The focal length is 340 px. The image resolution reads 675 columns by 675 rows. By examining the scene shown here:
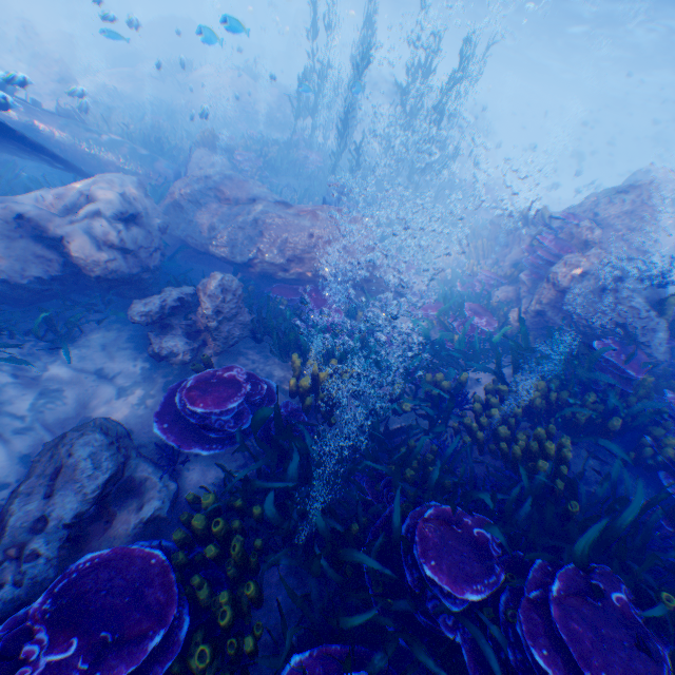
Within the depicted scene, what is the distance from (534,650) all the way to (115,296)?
8.75 metres

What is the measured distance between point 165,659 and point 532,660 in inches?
129

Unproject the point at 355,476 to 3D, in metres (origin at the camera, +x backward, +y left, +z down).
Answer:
(-4.92, -0.27, 2.02)

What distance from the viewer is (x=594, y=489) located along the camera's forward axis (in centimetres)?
411

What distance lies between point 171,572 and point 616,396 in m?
6.55

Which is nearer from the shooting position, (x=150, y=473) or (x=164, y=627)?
(x=164, y=627)

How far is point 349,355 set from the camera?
6.68 m

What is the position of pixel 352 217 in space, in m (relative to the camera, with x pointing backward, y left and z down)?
(-8.47, -0.38, -3.00)

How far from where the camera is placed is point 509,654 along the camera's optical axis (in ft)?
10.3

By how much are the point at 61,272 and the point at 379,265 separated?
680cm

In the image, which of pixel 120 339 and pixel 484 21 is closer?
pixel 120 339

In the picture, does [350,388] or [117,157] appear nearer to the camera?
[350,388]

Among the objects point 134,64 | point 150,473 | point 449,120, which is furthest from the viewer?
point 134,64

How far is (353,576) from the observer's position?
3857 mm

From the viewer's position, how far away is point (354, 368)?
6.05 metres

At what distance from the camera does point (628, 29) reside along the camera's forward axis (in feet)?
77.2

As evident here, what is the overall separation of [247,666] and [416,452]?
114 inches

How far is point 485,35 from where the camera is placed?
3612 cm

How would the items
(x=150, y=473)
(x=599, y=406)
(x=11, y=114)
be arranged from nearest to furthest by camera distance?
(x=150, y=473) < (x=599, y=406) < (x=11, y=114)

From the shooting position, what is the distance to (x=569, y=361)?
563 centimetres

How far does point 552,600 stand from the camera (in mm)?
3180

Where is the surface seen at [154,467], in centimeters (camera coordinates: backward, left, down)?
(-467, 253, 180)

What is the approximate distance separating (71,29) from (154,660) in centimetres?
5072
